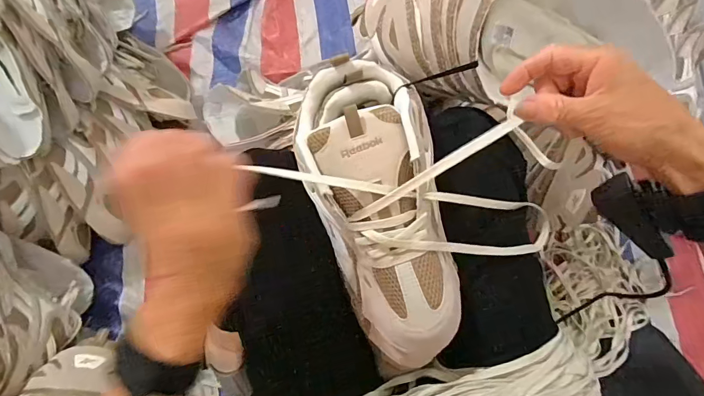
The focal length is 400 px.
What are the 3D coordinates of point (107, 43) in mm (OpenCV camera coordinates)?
(-398, -253, 655)

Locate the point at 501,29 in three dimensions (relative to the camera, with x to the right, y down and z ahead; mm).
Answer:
(162, -182, 435)

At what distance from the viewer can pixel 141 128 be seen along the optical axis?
0.713m

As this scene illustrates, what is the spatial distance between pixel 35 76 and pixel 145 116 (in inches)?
6.96

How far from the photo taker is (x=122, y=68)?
2.289 ft

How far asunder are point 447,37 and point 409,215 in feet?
0.585

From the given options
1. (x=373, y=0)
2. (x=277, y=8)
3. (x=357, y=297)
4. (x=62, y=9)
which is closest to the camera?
(x=357, y=297)

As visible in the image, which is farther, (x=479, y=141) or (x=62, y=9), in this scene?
(x=62, y=9)

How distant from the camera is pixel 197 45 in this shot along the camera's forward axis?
84.3 cm

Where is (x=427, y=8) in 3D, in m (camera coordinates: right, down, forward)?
(0.073, -0.184, 0.389)

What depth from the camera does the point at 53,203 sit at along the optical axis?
0.653 metres

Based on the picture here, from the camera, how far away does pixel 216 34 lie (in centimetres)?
84.2

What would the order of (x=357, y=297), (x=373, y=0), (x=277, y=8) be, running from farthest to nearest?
1. (x=277, y=8)
2. (x=373, y=0)
3. (x=357, y=297)

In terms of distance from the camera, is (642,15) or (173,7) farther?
(173,7)

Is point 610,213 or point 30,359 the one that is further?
point 30,359

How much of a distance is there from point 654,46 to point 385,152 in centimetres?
31.2

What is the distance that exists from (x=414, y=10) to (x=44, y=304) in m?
0.647

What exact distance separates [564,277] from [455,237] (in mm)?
192

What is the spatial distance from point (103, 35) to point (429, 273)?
2.156 ft

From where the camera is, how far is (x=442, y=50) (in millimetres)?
388

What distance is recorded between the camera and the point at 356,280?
0.370 meters

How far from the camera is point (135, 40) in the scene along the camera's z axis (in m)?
0.762

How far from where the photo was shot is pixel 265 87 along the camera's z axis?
2.290 feet
